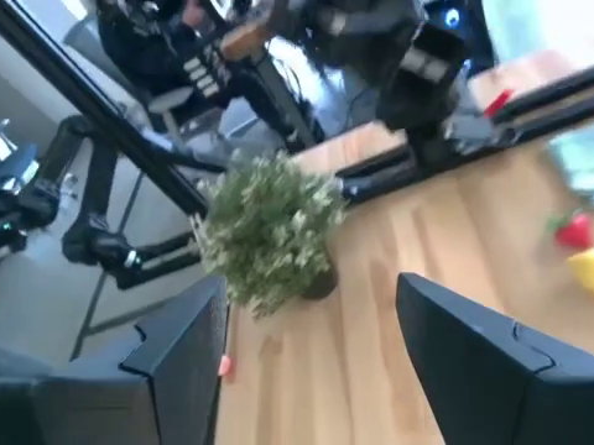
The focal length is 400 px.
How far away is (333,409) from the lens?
0.454 metres

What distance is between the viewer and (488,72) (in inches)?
26.47

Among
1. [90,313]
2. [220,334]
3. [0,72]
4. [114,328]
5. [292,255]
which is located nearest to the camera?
[220,334]

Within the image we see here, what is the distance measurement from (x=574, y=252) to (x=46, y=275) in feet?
11.483

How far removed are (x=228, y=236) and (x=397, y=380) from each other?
24.1 centimetres

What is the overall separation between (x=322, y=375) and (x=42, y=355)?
2.579m

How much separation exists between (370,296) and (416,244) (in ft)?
0.306

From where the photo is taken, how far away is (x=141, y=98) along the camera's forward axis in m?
2.006

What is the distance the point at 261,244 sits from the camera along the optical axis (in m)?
0.424

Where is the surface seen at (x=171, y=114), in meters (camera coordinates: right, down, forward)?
(-0.638, -0.550, 2.015)

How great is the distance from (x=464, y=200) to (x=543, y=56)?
287 millimetres

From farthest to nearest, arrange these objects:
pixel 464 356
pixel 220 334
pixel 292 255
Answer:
pixel 292 255
pixel 220 334
pixel 464 356

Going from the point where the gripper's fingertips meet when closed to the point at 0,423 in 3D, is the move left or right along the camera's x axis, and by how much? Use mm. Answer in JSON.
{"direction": "left", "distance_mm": 33}

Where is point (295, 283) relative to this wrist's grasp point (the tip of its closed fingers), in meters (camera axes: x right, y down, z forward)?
(-0.010, 0.050, 0.340)

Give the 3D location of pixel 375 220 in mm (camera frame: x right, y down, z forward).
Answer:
(116, -3, 599)

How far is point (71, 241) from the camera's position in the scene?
0.699 m

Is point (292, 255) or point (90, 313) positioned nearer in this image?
point (292, 255)

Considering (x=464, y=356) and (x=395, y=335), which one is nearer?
(x=464, y=356)

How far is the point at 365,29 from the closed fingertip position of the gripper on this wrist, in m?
0.264

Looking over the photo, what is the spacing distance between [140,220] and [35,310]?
984 millimetres

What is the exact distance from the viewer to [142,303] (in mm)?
2232

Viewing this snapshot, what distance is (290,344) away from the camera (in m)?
0.538

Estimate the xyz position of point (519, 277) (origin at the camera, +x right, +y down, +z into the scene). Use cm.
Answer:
(24.4, 6.0, 44.6)

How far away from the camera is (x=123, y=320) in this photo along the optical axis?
7.297ft

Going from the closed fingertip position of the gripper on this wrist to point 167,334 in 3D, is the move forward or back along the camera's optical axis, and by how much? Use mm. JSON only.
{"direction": "back", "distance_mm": 41}

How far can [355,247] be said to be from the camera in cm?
58.6

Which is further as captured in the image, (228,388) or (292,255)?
(228,388)
